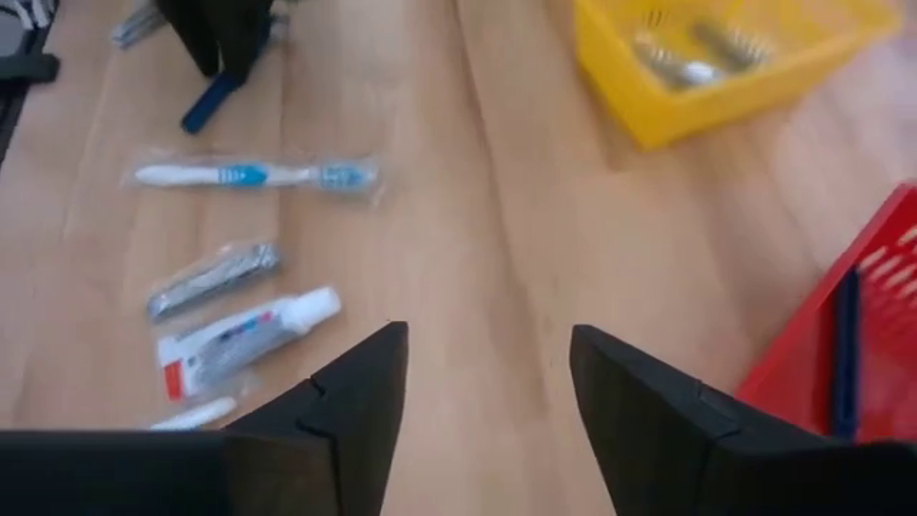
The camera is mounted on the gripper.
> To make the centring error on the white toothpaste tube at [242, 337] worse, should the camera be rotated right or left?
Right
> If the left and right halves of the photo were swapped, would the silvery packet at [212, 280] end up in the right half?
Yes
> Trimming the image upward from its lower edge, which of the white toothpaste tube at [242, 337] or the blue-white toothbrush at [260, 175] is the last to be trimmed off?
The blue-white toothbrush
